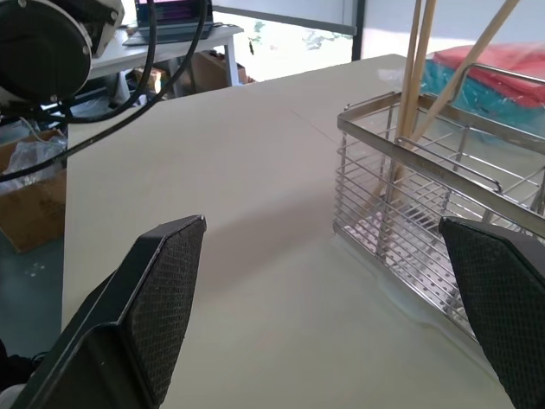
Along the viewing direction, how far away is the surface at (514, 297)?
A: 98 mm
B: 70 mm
B: 70 mm

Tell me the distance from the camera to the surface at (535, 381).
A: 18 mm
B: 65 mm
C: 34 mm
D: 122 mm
B: 65 mm

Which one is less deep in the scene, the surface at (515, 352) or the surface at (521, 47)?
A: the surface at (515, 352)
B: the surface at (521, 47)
A: the surface at (515, 352)

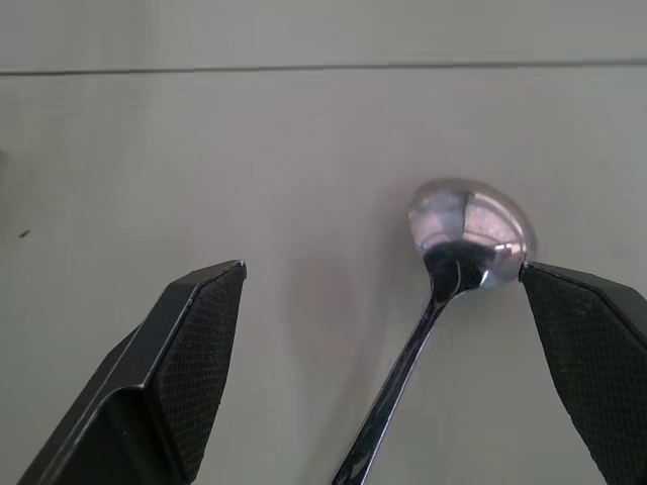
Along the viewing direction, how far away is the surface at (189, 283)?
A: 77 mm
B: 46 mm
A: 77 mm

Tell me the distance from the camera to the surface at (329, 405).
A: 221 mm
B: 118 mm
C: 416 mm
B: 118 mm

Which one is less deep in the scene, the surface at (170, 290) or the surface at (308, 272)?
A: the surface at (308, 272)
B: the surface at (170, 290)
B: the surface at (170, 290)

